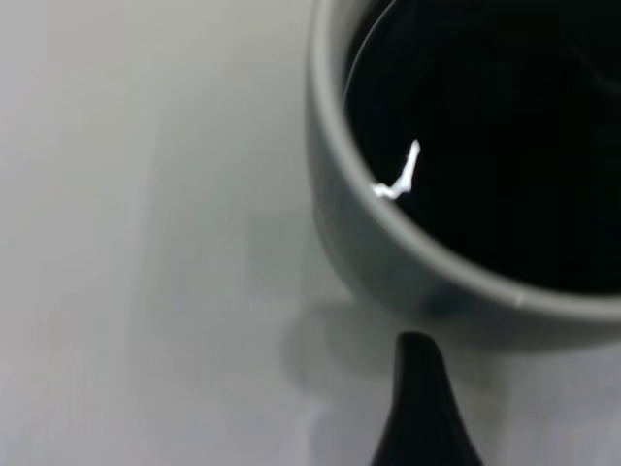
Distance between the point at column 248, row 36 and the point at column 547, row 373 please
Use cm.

around 14.3 centimetres

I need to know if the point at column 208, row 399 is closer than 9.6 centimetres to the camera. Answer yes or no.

no

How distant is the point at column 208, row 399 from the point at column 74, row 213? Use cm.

around 7.7 centimetres

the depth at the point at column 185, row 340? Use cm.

around 18.5 centimetres

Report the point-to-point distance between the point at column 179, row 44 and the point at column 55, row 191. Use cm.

around 6.5 centimetres

